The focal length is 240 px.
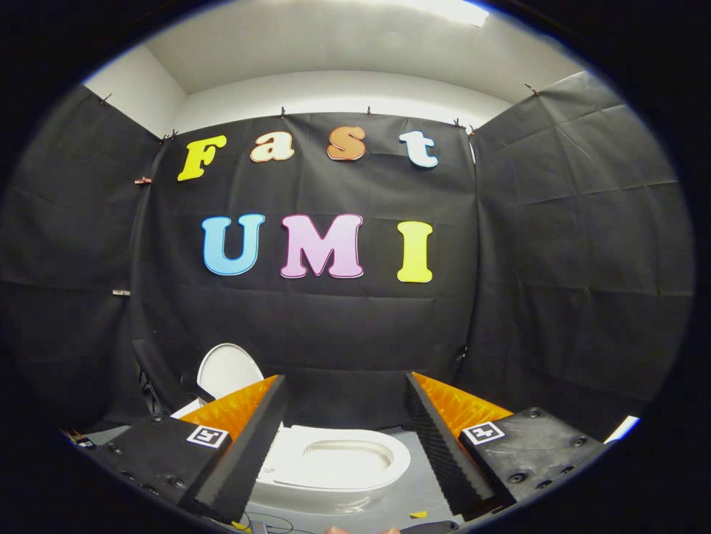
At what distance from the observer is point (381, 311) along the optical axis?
1.038m

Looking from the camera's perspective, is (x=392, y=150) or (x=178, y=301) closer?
(x=178, y=301)

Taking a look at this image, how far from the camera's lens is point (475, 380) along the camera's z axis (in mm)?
990

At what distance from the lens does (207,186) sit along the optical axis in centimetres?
106.3

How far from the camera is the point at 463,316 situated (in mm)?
1077

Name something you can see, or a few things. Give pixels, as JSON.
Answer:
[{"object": "toilet", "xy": [341, 463]}, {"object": "raised lid", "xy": [228, 371]}]

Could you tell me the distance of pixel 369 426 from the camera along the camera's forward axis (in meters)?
0.975

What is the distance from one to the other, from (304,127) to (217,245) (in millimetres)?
899

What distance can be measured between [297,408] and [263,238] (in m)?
0.946

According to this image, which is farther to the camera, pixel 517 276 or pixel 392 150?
pixel 392 150

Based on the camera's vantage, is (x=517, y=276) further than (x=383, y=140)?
No

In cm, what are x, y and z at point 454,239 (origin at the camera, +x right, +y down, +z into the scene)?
(47.8, -15.3, 110.2)

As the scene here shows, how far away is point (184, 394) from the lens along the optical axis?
91.3 cm

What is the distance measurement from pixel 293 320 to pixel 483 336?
2.943ft

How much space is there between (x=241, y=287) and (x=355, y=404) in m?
0.830

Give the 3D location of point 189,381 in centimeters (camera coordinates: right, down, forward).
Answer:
(-87.9, 68.8, 92.7)

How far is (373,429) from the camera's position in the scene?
0.989m

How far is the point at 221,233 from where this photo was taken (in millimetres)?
1027
